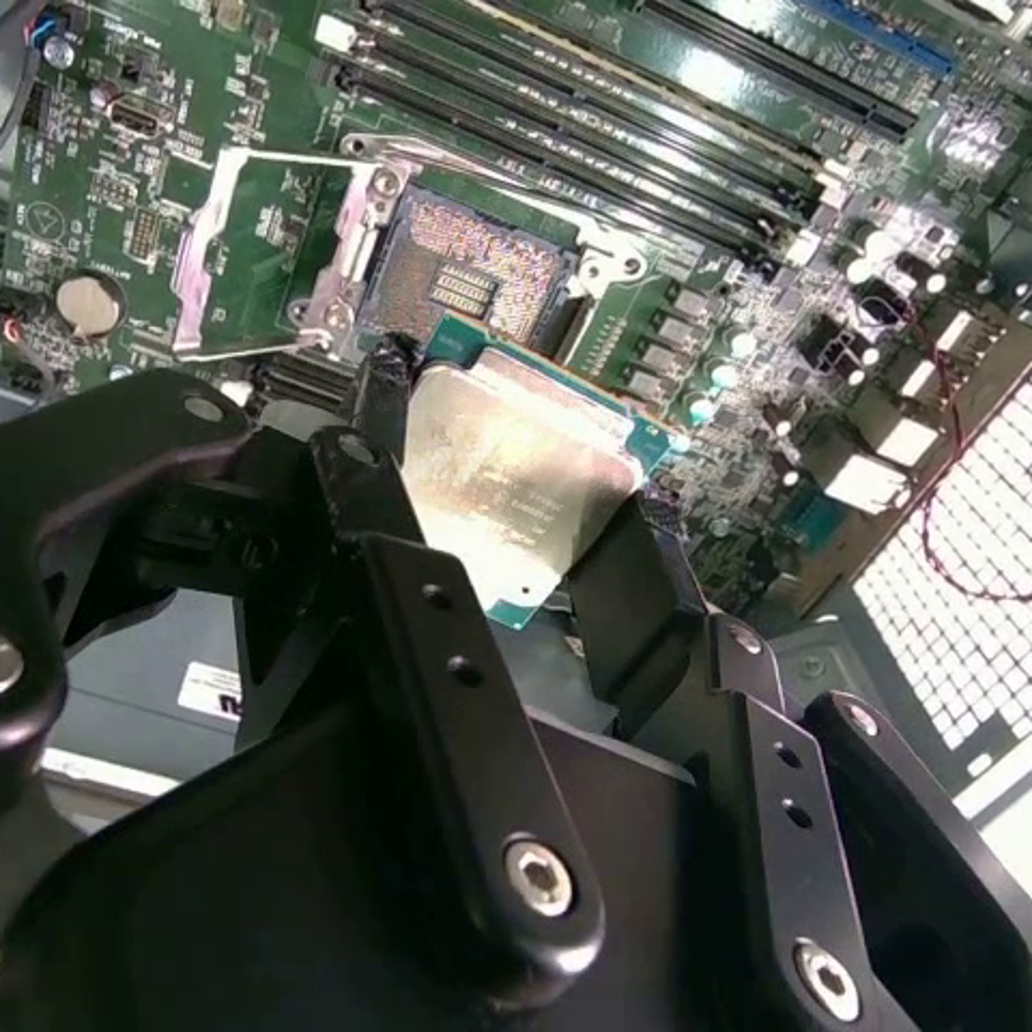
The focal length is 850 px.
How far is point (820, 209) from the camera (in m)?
0.25
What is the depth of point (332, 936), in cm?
6.0
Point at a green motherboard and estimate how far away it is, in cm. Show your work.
Location: (682, 198)
Endpoints: (57, 49), (893, 322)
Apparent size = √((893 - 57)² + (322 - 49)²) = 879 px
True size ≈ 27.1 cm
Depth = focal length × true size / apparent size = 850 × 27.1 / 879 = 26.2 cm
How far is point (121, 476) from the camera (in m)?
0.09
